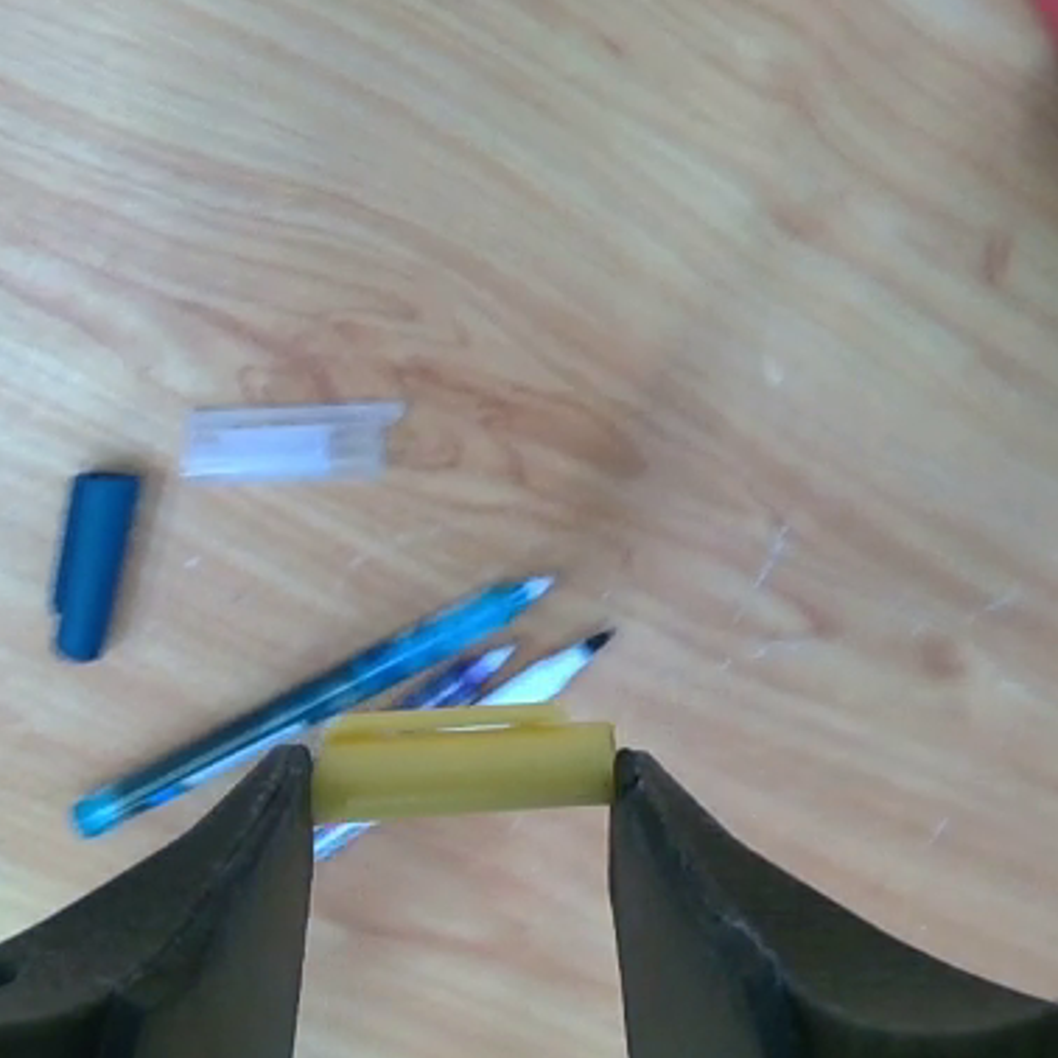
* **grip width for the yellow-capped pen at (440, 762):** 0.014 m
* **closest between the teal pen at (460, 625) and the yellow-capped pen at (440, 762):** The yellow-capped pen
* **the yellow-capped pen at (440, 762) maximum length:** 0.040 m
